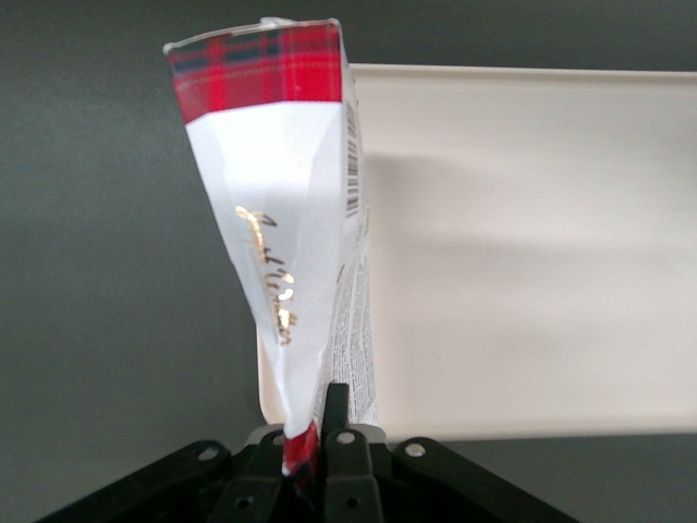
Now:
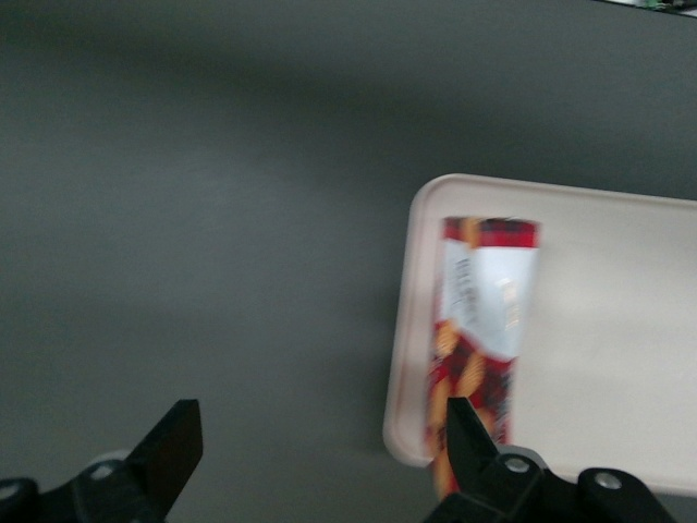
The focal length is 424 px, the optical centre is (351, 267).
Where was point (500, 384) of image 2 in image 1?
moved
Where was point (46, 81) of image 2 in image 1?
out of view
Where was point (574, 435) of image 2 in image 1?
[492, 377]
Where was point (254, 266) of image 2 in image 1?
[61, 215]
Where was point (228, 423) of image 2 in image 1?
[66, 416]
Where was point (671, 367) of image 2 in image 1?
[599, 284]
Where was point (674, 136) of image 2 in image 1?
out of view
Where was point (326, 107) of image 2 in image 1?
out of view
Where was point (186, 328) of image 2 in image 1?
out of view
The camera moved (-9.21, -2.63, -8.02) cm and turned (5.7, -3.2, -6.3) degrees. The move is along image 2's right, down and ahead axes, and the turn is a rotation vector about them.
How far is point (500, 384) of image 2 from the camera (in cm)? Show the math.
Same point in image 1: it moved, so can't triangulate
Depth by eye ≈ 21.8 cm
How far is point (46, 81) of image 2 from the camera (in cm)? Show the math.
Same point in image 1: out of view, so can't triangulate
Depth by eye ≈ 37.4 cm
